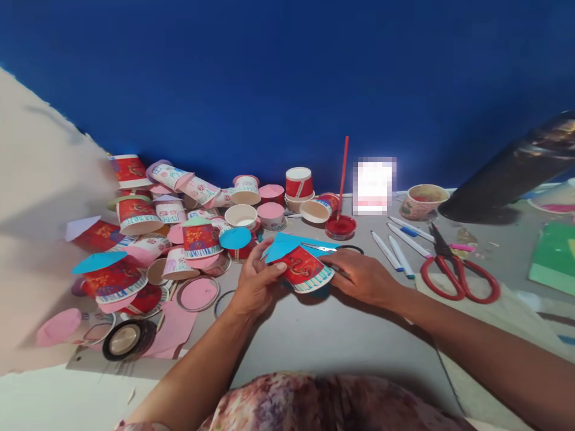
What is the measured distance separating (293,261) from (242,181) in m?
0.273

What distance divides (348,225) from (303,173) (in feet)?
0.577

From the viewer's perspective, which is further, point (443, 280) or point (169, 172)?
point (169, 172)

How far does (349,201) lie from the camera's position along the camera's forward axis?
1.668 feet

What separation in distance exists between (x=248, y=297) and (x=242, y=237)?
142 millimetres

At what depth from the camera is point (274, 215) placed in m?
0.419

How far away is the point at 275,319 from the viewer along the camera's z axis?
0.321m

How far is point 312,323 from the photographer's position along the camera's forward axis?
0.319m

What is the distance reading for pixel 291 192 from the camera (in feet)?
1.430

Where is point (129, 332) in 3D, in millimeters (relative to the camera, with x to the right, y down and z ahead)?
(-261, 258, 293)

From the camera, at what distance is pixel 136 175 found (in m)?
0.392

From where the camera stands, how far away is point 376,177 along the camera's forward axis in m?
0.760

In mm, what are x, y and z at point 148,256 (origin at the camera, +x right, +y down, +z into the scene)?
(-257, 101, 334)

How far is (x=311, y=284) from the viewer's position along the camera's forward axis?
0.275 meters

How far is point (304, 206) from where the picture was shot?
0.436 metres

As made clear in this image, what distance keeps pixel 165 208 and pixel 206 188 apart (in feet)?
0.347

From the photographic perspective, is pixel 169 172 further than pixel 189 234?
Yes

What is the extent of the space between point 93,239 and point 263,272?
1.080ft

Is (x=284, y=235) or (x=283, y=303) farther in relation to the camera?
(x=284, y=235)

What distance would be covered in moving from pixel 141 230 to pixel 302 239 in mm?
329

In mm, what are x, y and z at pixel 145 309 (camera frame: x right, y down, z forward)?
(-253, 223, 320)
